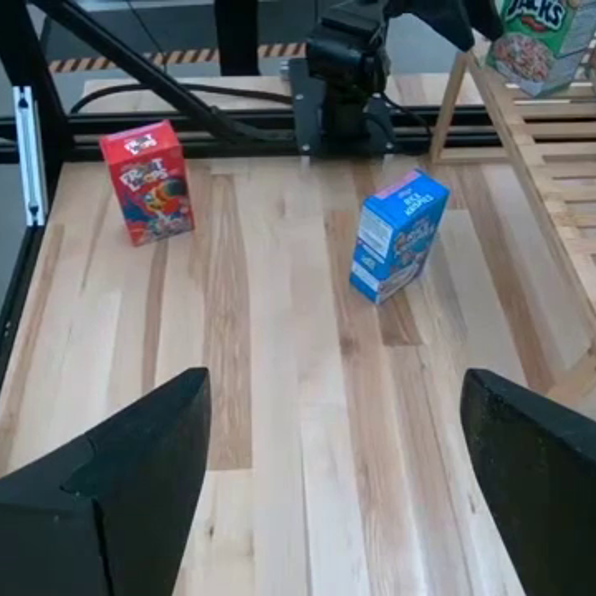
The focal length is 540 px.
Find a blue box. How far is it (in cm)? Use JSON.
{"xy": [403, 209], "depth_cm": 47.9}
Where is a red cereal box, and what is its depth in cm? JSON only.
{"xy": [141, 149], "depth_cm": 52.3}
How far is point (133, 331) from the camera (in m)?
0.547
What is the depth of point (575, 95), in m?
0.496
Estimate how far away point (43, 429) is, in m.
0.483
